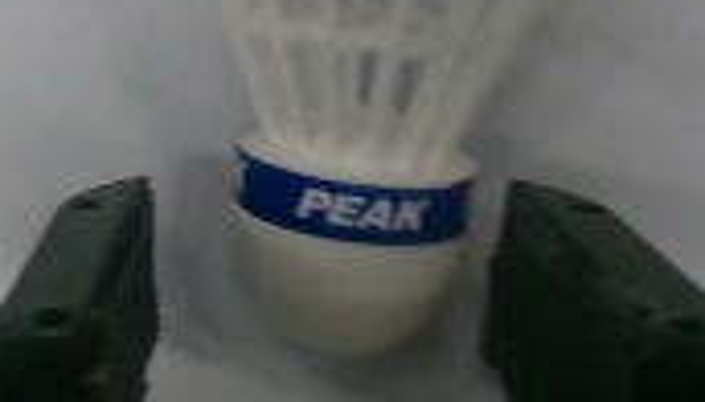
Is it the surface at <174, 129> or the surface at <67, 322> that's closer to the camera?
the surface at <67, 322>

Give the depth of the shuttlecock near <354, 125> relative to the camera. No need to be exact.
0.08 m

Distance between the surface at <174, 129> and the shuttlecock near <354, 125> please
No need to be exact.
0.03 m

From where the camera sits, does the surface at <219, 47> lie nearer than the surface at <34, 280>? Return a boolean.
false

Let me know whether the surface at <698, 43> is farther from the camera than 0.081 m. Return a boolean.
true

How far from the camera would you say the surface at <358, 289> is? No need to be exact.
0.09 m

